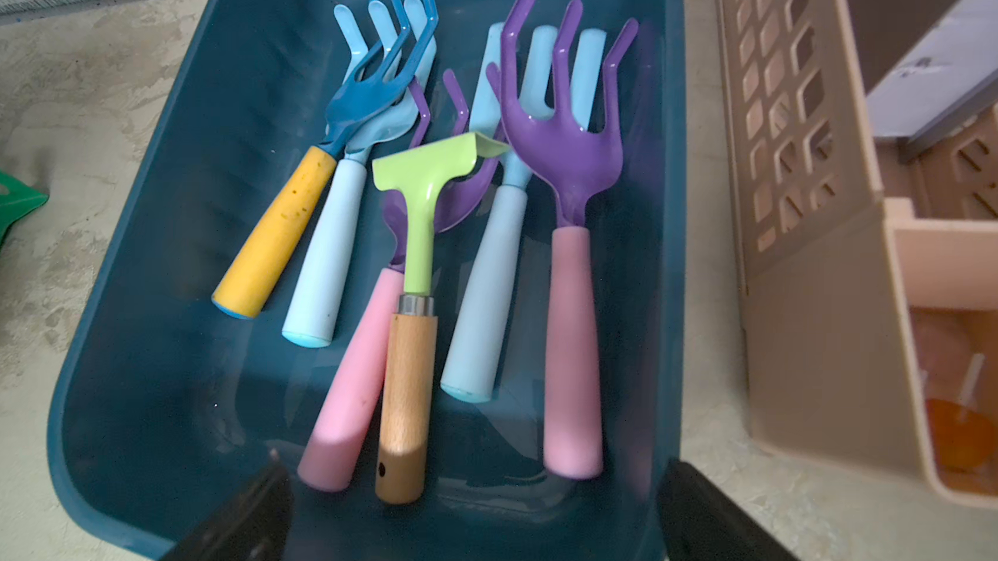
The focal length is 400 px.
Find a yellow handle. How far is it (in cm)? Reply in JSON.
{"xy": [286, 223], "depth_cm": 23.4}
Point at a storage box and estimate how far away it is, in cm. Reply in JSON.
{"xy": [121, 347], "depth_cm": 18.7}
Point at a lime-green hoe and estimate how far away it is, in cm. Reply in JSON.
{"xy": [420, 211], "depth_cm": 19.5}
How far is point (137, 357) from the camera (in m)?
0.193
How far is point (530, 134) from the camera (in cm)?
19.8
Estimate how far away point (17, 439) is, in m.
0.257
